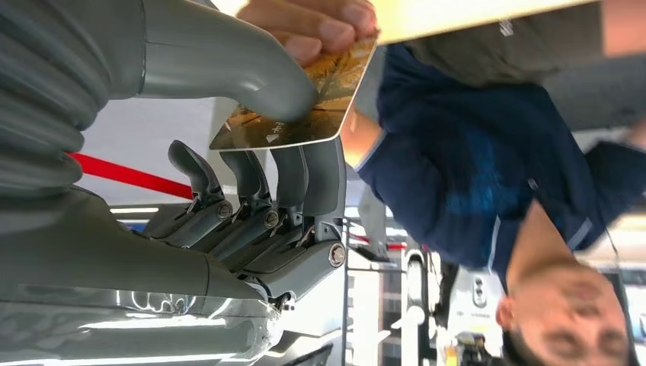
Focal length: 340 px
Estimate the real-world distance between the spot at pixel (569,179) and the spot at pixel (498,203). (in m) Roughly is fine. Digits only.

0.13

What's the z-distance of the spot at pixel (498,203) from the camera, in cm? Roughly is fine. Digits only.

58

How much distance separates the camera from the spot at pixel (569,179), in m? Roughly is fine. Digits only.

0.58

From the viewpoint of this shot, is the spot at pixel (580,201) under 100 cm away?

yes

